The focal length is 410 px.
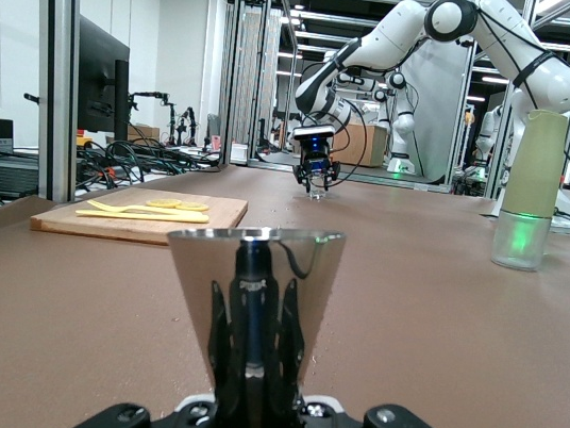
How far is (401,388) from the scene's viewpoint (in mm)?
265

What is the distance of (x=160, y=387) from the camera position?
238 mm

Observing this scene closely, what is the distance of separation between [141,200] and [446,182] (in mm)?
2077

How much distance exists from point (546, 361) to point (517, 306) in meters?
0.13

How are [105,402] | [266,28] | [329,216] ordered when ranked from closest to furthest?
[105,402] < [329,216] < [266,28]

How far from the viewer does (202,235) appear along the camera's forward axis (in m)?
0.10

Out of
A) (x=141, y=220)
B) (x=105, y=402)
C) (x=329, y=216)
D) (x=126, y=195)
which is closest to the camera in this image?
(x=105, y=402)

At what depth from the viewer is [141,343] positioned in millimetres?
283

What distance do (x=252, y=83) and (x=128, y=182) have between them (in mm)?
1724

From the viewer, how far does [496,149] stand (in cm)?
172.1

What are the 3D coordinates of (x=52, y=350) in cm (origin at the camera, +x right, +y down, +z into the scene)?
(-14.9, 8.8, 26.2)

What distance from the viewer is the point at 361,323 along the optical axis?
358 mm

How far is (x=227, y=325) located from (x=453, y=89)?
2.73 metres

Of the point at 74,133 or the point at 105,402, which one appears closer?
the point at 105,402

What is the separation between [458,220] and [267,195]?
0.49m

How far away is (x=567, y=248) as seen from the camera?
2.711ft

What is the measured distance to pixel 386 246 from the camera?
658mm

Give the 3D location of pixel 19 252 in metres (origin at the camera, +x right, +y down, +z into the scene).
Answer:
(-0.278, 0.041, 0.431)

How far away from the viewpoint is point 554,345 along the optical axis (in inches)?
14.07

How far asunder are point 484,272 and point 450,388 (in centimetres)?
34.9

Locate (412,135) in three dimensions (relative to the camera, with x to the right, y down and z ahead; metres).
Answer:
(0.913, -0.560, 2.956)

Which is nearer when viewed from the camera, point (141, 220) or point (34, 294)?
point (34, 294)

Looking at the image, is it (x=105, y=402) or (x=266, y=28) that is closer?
(x=105, y=402)
